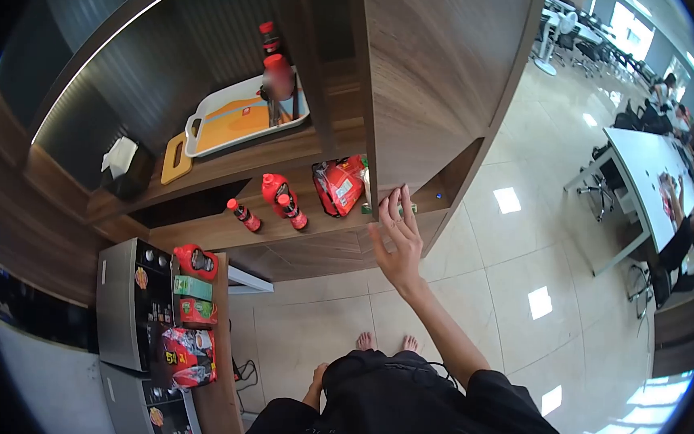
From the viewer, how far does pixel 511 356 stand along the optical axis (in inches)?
47.41

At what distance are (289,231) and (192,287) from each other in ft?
1.426

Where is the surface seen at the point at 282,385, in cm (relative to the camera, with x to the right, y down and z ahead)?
(-44.5, 115.4, 135.9)

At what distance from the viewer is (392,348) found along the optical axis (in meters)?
1.340

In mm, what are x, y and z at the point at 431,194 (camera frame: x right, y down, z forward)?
(323, -85, 907)

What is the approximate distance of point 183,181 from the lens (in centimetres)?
53.6

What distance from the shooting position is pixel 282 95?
572 mm

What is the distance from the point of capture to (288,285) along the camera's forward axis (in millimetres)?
1650

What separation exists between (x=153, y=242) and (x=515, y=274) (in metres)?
2.206

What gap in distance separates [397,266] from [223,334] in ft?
2.555

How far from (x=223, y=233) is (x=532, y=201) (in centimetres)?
213.6

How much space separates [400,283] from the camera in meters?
0.394

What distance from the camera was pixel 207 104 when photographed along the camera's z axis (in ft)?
2.127

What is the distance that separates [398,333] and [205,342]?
1.110 meters

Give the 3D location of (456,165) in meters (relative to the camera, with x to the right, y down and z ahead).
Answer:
(0.347, -0.160, 0.720)

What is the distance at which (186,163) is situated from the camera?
543 millimetres

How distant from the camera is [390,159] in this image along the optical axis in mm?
287

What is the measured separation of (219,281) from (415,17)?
99.2 centimetres
